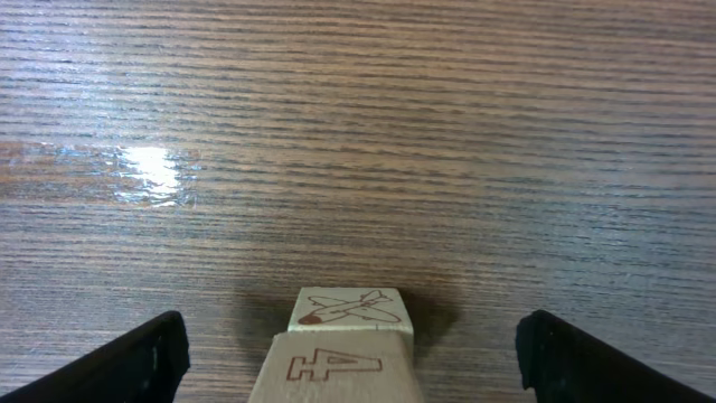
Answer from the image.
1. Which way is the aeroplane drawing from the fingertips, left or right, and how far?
5mm left
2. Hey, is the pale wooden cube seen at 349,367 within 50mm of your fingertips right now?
yes
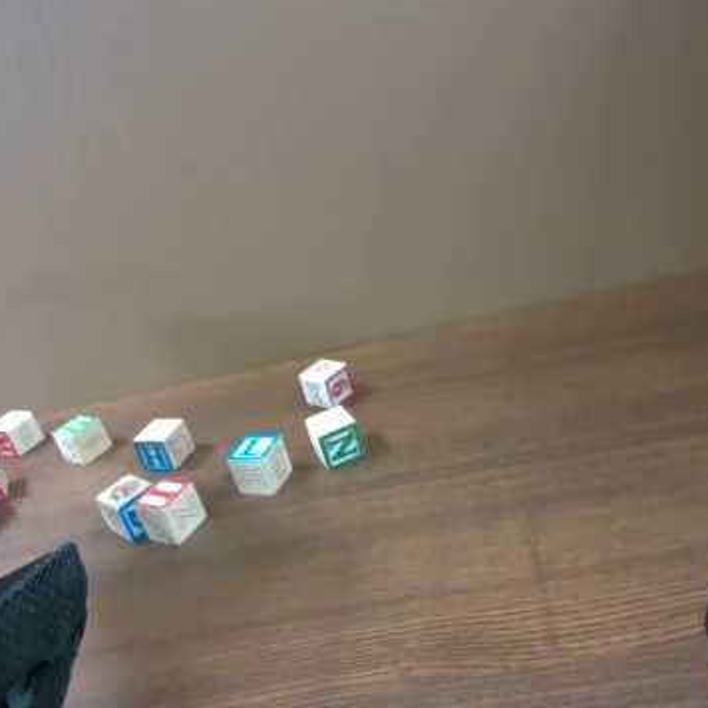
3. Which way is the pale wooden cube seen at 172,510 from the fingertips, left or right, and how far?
146mm left
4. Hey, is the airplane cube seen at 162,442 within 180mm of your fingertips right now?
no
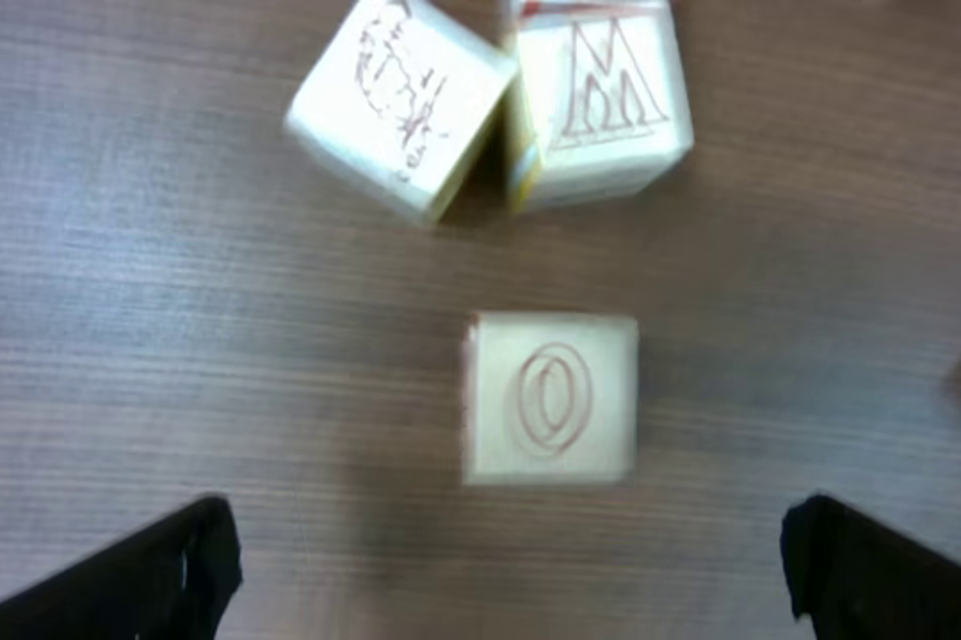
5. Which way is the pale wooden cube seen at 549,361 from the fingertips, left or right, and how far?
6mm right
